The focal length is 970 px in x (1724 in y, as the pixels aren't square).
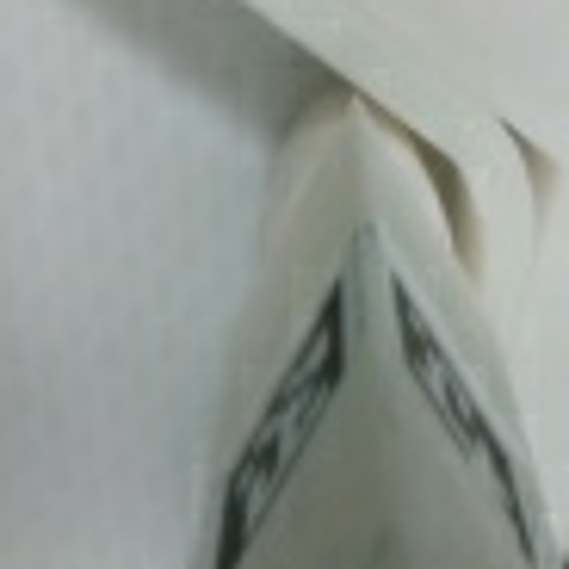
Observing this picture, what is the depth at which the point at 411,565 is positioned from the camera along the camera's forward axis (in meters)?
0.066

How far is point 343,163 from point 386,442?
2.58 inches

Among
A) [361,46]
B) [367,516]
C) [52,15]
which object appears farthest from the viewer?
[52,15]

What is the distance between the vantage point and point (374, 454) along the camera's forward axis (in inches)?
3.12

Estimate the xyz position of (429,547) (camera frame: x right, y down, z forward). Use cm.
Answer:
(1.1, 1.1, 7.2)

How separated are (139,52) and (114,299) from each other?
2.8cm

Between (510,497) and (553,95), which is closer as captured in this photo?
(510,497)

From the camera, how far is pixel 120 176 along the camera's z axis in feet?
0.624

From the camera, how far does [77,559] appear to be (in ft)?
0.664

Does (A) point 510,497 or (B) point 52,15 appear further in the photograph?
(B) point 52,15

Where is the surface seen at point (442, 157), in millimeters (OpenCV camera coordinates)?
(28, -12, 169)

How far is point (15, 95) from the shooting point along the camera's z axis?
0.187 m

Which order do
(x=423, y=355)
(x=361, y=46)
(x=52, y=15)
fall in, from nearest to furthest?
(x=423, y=355) < (x=361, y=46) < (x=52, y=15)

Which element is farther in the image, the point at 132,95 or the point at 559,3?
the point at 132,95

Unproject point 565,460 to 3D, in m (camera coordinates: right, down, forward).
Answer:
(0.051, 0.018, 0.173)

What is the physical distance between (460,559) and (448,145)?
0.090 meters

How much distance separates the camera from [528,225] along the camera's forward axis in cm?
16.6

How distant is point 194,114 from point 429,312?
0.262 feet

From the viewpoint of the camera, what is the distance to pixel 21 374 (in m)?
0.196

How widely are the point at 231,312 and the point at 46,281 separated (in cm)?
3.6

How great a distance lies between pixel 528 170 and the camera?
167 mm

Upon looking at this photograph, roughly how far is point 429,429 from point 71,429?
12.2 centimetres

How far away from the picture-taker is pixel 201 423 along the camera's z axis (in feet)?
0.650
